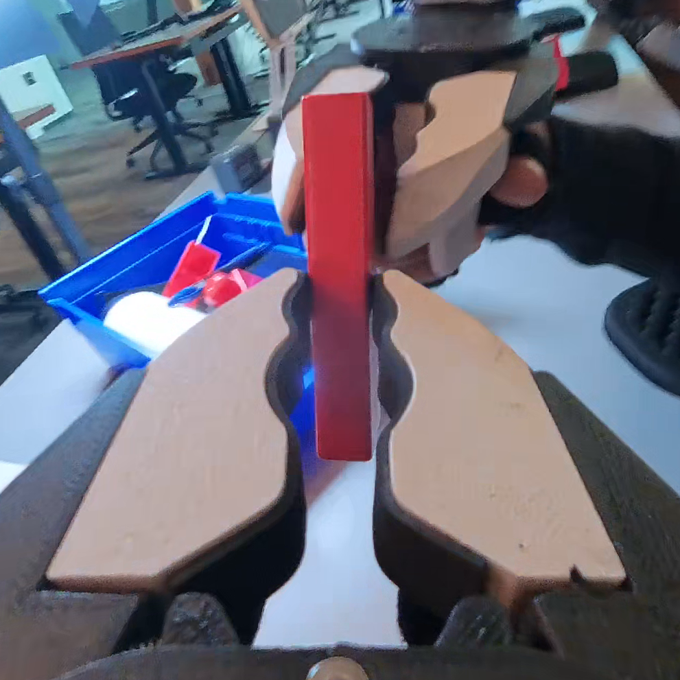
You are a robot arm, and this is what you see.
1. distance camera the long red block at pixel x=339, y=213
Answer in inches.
4.9 in.
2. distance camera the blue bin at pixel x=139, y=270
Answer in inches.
23.0 in.
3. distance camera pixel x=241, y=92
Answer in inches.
161.7 in.
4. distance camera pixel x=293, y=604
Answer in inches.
13.1 in.
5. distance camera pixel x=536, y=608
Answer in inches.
2.5 in.
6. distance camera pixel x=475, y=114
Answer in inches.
6.7 in.
